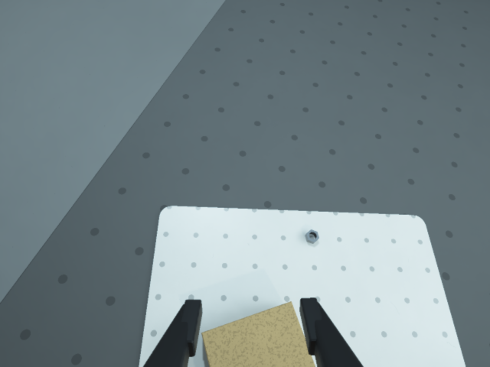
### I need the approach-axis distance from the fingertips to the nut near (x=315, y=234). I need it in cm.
I'd say 19 centimetres.

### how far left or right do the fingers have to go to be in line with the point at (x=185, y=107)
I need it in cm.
8 centimetres to the left or so.

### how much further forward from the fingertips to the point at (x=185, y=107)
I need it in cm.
The point at (x=185, y=107) is 31 centimetres ahead.

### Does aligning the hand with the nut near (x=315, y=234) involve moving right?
yes

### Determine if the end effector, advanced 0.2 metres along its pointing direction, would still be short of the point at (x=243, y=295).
no

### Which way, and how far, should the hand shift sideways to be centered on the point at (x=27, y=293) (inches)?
My estimate is 8 inches to the left.

